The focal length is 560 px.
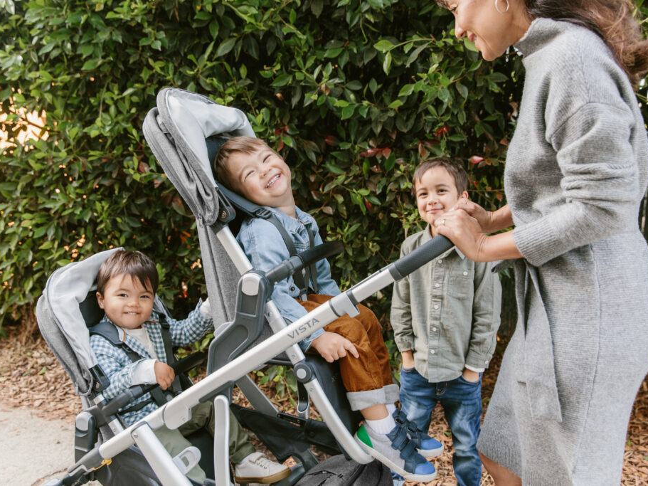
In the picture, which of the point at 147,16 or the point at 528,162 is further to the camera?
the point at 147,16

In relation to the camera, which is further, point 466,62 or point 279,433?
point 466,62

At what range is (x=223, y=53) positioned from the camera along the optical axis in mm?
3101

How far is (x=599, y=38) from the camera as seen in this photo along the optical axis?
4.53 ft

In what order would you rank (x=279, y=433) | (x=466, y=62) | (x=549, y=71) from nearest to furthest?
(x=549, y=71) < (x=279, y=433) < (x=466, y=62)

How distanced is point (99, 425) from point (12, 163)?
2.29 m

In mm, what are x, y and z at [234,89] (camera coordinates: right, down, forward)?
(-510, -875, 3160)

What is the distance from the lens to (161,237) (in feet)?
12.3

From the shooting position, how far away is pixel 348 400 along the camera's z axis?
79.5 inches

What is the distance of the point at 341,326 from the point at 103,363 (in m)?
1.06

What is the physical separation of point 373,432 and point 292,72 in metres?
2.03

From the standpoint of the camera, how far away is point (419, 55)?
3.02 metres

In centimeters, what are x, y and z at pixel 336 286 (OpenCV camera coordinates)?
(6, 20, 256)

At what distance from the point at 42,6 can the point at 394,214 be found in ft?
7.99

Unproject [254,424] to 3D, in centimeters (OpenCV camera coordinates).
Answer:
(-30, 79, 243)

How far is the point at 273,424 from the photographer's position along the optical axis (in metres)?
2.37

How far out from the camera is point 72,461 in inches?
125

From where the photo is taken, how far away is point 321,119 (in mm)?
3346

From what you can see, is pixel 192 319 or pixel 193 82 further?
pixel 193 82

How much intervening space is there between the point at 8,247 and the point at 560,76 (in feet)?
12.7

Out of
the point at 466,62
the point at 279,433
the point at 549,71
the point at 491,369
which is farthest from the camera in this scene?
the point at 491,369

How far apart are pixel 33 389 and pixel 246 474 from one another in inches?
97.6

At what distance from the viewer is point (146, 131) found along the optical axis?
6.85 ft
